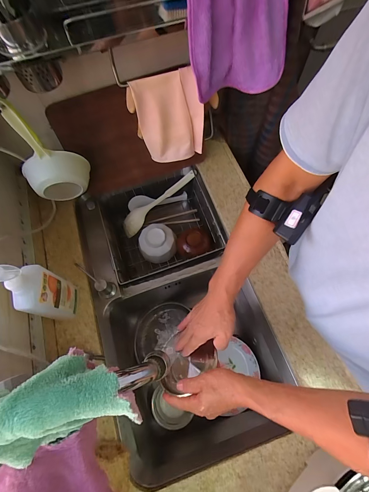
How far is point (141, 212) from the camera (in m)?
0.761
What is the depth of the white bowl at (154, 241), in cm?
76.4
